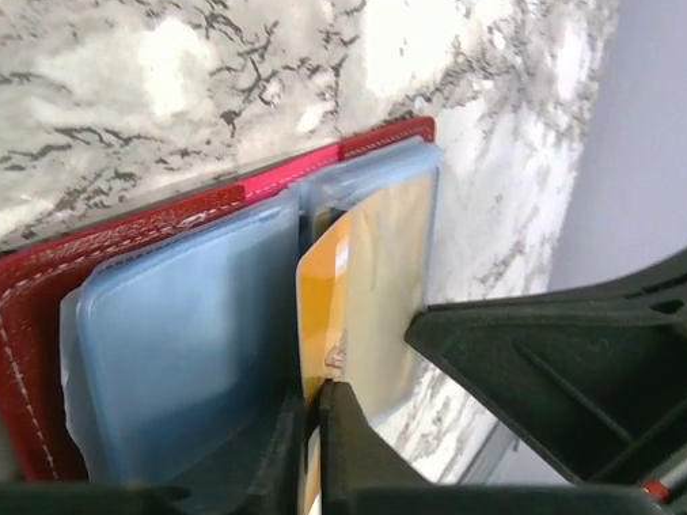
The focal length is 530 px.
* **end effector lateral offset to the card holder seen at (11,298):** 4.4 cm left
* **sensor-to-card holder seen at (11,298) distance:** 8.2 cm
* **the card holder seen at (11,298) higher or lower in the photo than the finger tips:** higher
